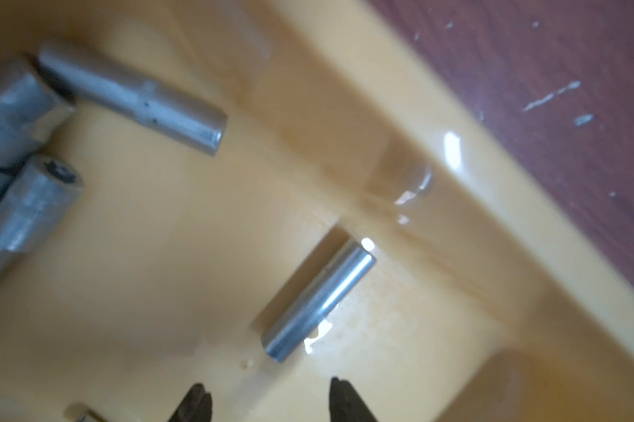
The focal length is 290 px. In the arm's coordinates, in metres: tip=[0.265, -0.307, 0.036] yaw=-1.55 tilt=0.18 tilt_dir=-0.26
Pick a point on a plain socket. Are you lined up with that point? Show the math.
Plain socket: pixel (318, 303)
Where the gripper would land: (273, 356)
Gap right in the image ≈ 0.015 m
Gap up in the image ≈ 0.021 m
Image right, in the arm's axes = (cos(yaw), sin(yaw)) = (cos(-1.55), sin(-1.55)) = (0.021, -1.000)
Image up, in the arm's axes = (-sin(yaw), cos(yaw)) = (1.000, 0.021)
Move = gap right × image right + gap up × image up = 0.015 × (0.021, -1.000) + 0.021 × (1.000, 0.021) = (0.021, -0.015) m
Goal = tip + move = (0.265, -0.307) + (0.021, -0.015) = (0.286, -0.322) m
Distance to move = √(0.021² + (-0.015)²) = 0.026 m
Lined up (within 0.02 m)? 0.026 ≥ 0.02, so no
